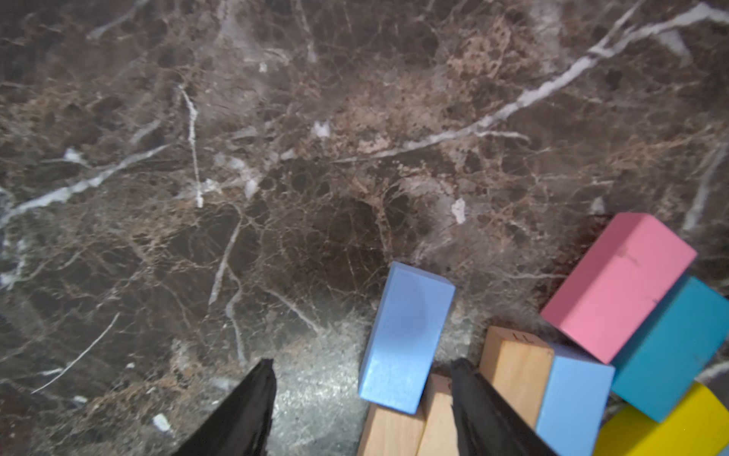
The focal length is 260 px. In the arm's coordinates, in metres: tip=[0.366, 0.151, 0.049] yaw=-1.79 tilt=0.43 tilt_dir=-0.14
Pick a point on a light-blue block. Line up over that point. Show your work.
Light-blue block: pixel (406, 340)
Going straight down, the gripper lands at: (365, 339)
Error right in the image ≈ 0.019 m
Error up in the image ≈ 0.001 m
Image right, in the arm's axes = (cos(yaw), sin(yaw)) = (cos(-1.79), sin(-1.79)) = (-0.217, -0.976)
Image up, in the arm's axes = (-sin(yaw), cos(yaw)) = (0.976, -0.217)
Move = error right * image right + error up * image up = 0.019 * (-0.217, -0.976) + 0.001 * (0.976, -0.217) = (-0.003, -0.019) m
Goal = tip + move = (0.366, 0.151) + (-0.003, -0.019) = (0.363, 0.132) m
Length of the move = sqrt((-0.003)^2 + (-0.019)^2) = 0.019 m
Lined up before the move (within 0.02 m)? 0.019 < 0.02, so yes
